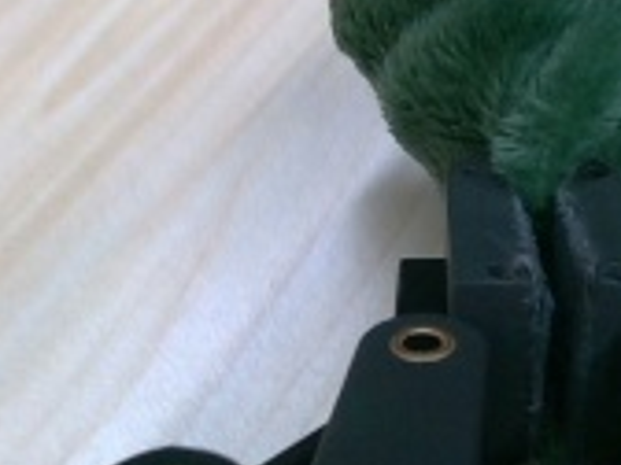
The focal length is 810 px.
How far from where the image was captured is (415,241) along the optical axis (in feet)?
0.550

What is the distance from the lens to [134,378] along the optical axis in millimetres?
161

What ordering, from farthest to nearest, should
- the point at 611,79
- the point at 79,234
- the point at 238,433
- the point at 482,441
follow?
the point at 79,234, the point at 238,433, the point at 611,79, the point at 482,441

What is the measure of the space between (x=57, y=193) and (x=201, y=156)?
0.099ft

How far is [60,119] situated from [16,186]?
0.059 feet

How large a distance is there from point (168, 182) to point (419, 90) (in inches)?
3.47

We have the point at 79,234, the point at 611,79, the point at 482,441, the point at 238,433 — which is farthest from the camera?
the point at 79,234

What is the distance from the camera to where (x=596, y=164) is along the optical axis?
0.094 m

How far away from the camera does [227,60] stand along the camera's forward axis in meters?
0.193

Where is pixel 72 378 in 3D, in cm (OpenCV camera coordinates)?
(-4.3, 2.7, 16.2)

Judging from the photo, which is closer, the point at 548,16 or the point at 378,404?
the point at 378,404

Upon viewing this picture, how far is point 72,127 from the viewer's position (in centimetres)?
18.9

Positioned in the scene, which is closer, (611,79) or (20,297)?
(611,79)

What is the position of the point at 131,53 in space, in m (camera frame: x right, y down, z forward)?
(-0.041, -0.043, 0.197)

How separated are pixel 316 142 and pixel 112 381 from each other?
0.064 meters

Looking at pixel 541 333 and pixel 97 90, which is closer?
pixel 541 333

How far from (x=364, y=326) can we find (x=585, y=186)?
77mm

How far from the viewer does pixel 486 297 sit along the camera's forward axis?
0.253 feet

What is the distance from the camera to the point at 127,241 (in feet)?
0.572

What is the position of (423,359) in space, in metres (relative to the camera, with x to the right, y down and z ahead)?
(0.010, 0.011, 0.070)

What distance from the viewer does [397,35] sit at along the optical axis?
0.366 ft

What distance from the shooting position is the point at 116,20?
0.663 ft

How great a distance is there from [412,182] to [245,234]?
0.121 feet
